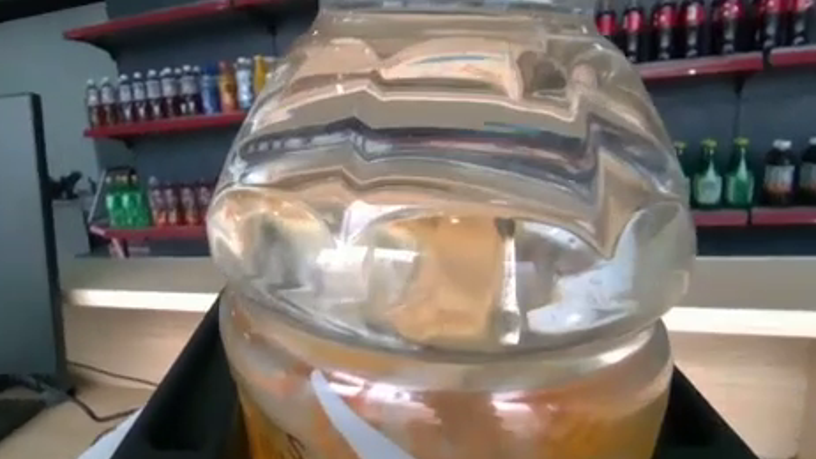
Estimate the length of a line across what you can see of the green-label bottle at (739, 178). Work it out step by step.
Real span ≈ 20.0 cm
Edge pixels: (739, 138), (739, 207)
Span in pixels = 207 − 138 = 69 px
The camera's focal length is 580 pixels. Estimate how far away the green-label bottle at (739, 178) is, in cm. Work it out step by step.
Depth = focal length × real span / span in pixels = 580 × 20.0 / 69 = 168.1 cm
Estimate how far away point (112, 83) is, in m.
2.277
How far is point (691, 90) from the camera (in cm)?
176.3
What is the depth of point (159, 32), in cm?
219.3
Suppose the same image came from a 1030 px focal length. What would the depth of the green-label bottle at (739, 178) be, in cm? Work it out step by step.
Depth = focal length × real span / span in pixels = 1030 × 20.0 / 69 = 298.6 cm
